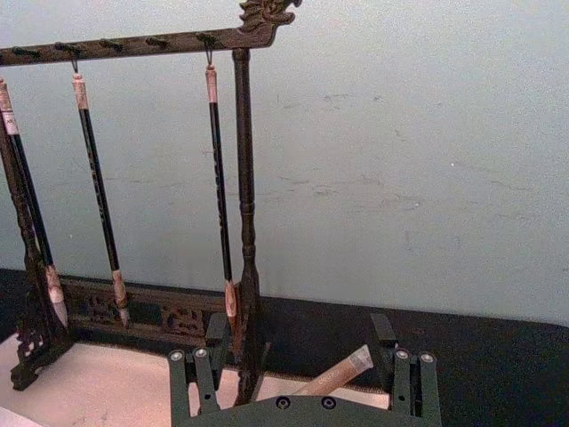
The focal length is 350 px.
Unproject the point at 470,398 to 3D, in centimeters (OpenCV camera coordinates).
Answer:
(19.2, 18.8, 35.4)

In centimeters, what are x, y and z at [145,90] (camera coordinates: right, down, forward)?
(-18.7, -16.8, 47.4)

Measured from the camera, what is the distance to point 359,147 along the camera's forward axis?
437mm

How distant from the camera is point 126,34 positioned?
45.4 centimetres

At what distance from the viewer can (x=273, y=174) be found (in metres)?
0.47

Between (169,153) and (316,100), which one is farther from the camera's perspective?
(169,153)

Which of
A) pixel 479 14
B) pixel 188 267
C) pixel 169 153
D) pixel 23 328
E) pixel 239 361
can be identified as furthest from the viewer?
pixel 188 267

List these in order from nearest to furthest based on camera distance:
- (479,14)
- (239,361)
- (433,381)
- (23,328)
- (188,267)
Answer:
(433,381)
(239,361)
(479,14)
(23,328)
(188,267)

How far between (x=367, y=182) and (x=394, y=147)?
0.06m

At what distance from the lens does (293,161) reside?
46.2 centimetres

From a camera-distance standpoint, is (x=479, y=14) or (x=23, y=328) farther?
(x=23, y=328)

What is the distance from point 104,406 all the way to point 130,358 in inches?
2.39

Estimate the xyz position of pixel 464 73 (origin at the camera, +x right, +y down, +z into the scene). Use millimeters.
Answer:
(201, -155, 383)

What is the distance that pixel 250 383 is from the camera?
0.34m

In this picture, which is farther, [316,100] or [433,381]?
[316,100]

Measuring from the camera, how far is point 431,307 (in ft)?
1.60

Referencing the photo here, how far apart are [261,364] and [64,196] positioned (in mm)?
435

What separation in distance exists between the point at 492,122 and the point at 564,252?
0.617ft

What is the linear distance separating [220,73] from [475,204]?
1.176 feet

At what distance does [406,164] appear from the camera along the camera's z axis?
16.96 inches

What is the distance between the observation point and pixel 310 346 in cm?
43.0

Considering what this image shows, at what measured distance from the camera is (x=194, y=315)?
35.8 centimetres

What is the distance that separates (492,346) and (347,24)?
414 millimetres
